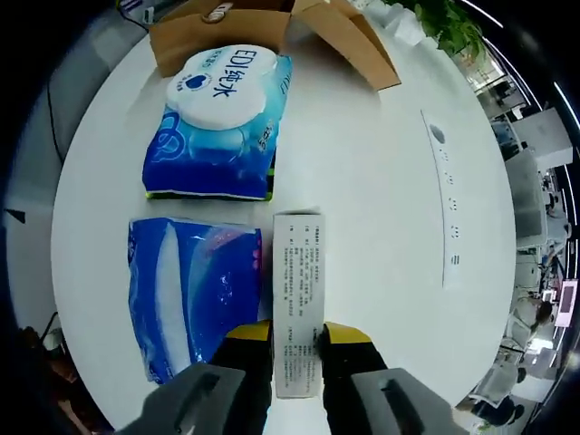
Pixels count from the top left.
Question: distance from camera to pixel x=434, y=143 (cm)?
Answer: The depth is 22.6 centimeters.

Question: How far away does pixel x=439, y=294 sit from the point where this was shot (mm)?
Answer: Looks like 204 millimeters.

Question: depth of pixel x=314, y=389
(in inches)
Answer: About 3.2 inches.

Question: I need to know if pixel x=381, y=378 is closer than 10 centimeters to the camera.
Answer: yes

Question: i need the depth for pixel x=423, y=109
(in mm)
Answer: I'd say 232 millimeters.

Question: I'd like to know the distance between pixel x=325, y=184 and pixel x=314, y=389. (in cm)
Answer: That's roughly 16.2 centimeters.

